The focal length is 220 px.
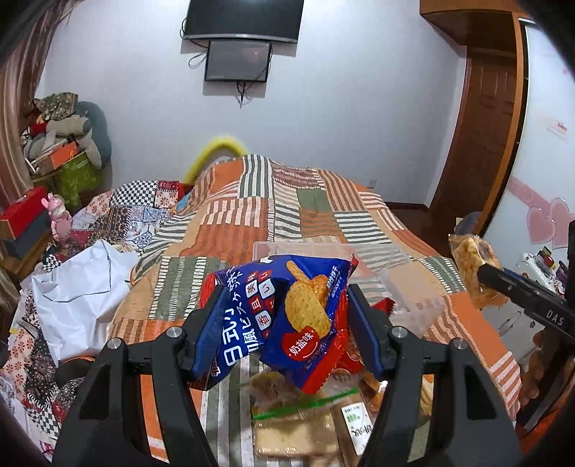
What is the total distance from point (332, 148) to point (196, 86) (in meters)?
1.101

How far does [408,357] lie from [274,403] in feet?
0.442

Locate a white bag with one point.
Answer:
(79,291)

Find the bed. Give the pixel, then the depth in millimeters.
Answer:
(298, 201), 679 millimeters

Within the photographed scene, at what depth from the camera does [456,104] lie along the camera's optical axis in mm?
1452

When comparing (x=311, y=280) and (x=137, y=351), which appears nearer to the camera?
(x=137, y=351)

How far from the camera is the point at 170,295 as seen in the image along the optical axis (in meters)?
0.301

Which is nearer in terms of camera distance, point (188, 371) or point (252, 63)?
point (188, 371)

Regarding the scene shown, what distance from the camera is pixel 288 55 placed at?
3.665 feet

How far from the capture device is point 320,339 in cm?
9.1

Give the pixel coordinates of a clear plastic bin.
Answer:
(359, 266)

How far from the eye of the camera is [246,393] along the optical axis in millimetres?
200

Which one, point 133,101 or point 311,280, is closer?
point 311,280

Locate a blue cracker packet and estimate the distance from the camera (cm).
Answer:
[288,316], 9.5 cm

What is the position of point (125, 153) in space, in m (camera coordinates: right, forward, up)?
(-1.182, 1.208, 0.567)

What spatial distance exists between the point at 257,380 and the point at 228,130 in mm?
1496

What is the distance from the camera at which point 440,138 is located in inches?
67.25

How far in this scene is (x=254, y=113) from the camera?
1.326 meters

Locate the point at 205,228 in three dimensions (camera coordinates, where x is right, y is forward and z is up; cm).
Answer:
(-20.0, 50.7, 0.8)

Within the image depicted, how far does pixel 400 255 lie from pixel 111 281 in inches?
29.56

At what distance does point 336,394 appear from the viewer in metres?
0.137
